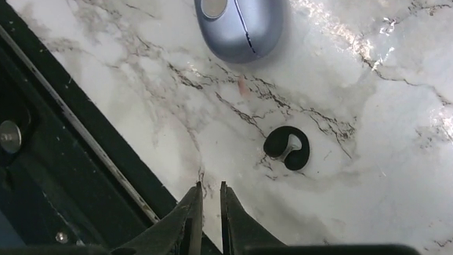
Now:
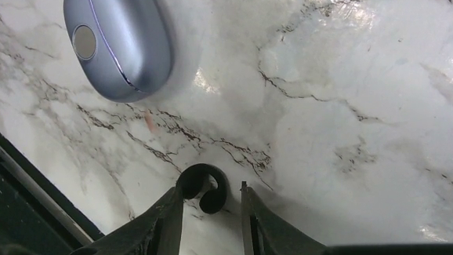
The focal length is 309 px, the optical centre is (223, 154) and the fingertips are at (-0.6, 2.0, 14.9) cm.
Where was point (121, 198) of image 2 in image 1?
[194, 154]
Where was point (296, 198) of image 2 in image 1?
[371, 167]
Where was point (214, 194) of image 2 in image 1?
[298, 154]
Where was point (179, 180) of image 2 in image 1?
[261, 141]
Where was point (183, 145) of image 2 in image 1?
[271, 110]
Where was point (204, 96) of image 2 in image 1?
[302, 69]
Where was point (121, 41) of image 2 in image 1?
[252, 5]
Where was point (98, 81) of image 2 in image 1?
[216, 38]
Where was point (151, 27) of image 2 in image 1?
[276, 0]
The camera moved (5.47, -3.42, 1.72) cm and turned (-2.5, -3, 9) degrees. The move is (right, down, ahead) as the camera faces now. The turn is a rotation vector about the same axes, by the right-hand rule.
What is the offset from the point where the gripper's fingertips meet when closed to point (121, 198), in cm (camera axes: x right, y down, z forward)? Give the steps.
Match in image 1: (194, 154)
Lens distortion: small
Without the rotation = (194, 154) rotated by (2.5, 3, -9) degrees = (209, 144)
Disparity in x = 209 - 121 = 88 px
Pixels from centre = 209 - 223 = -14 px
Depth = (focal length * move right - pixels from centre * move ahead) / disparity = (309 * 5.47 - (-14) * 1.72) / 88 = (1690.23 - (-24.08)) / 88 = 1714.31 / 88 = 19.5 cm
Right of the camera = (x - centre x) * depth / focal length = (121 - 223) * 19.5 / 309 = -6.4 cm
Down from the camera = (y - centre y) * depth / focal length = (198 - 154) * 19.5 / 309 = 2.8 cm
Offset = (right, down, depth) - fingertips = (-6.4, 2.8, 19.5) - (-0.6, 2.0, 14.9) = (-5.8, 0.8, 4.6) cm
Is that point where the fingertips would close? no
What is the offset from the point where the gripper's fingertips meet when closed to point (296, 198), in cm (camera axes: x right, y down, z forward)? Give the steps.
Match in image 1: (371, 167)
Lens distortion: small
Without the rotation = (371, 167) rotated by (2.5, 3, -9) degrees = (391, 128)
Disparity in x = 391 - 296 = 95 px
Pixels from centre = 391 - 223 = 168 px
Depth = (focal length * move right - pixels from centre * move ahead) / disparity = (309 * 5.47 - 168 * 1.72) / 95 = (1690.23 - 288.96) / 95 = 1401.27 / 95 = 14.8 cm
Right of the camera = (x - centre x) * depth / focal length = (296 - 223) * 14.8 / 309 = 3.5 cm
Down from the camera = (y - centre y) * depth / focal length = (198 - 154) * 14.8 / 309 = 2.1 cm
Offset = (right, down, depth) - fingertips = (3.5, 2.1, 14.8) - (-0.6, 2.0, 14.9) = (4.1, 0.1, -0.1) cm
Is that point where the fingertips would close? maybe
